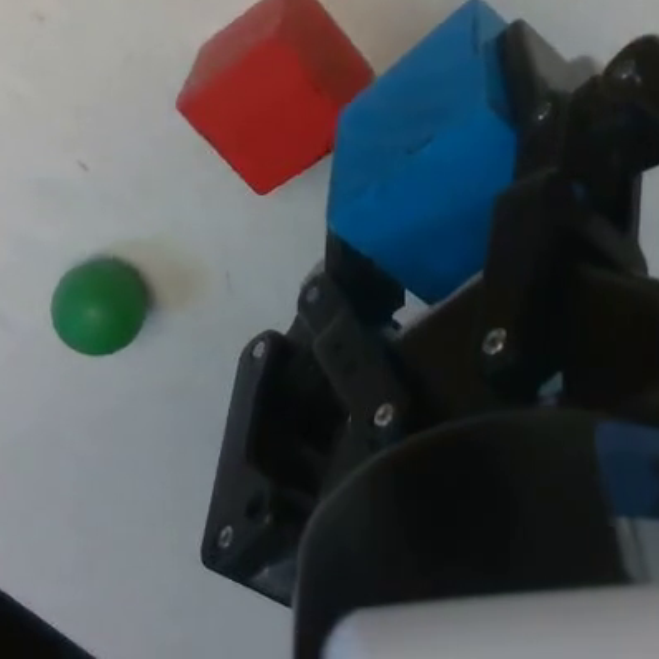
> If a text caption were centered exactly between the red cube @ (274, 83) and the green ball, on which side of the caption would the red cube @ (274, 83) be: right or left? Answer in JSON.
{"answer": "right"}
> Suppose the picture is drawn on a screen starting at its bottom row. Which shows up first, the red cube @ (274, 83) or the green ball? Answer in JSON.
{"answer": "the green ball"}
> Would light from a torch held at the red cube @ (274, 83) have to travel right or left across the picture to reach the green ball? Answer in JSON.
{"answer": "left"}
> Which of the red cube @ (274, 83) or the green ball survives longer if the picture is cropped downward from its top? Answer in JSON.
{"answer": "the green ball"}
